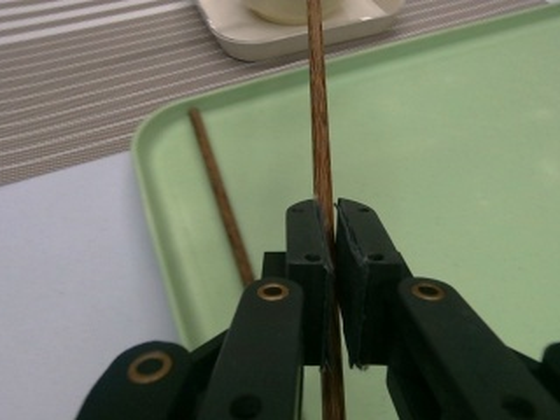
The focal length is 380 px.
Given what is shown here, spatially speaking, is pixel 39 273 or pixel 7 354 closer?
pixel 7 354

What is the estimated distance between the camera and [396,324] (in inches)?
2.86

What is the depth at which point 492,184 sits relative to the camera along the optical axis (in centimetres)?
19.6

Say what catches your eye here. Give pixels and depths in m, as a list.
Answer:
- tray (275, 168): 0.205 m

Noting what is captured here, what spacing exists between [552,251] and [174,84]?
236mm

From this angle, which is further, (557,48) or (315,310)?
(557,48)

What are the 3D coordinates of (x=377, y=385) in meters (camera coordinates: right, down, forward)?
(0.036, 0.066, 0.141)

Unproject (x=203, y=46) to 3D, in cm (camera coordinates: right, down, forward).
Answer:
(-5.6, -12.1, 28.1)

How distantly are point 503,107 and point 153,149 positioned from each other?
0.696 feet

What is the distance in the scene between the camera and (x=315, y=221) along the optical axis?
0.093m

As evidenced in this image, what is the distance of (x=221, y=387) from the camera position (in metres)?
0.051

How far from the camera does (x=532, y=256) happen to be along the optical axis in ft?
0.559

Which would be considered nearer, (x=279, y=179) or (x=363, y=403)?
(x=363, y=403)

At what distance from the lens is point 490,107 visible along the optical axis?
0.232 m

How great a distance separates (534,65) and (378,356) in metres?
0.271

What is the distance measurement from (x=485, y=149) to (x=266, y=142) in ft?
0.405

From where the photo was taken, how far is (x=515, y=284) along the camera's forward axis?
0.534 feet

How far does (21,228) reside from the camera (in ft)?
0.616
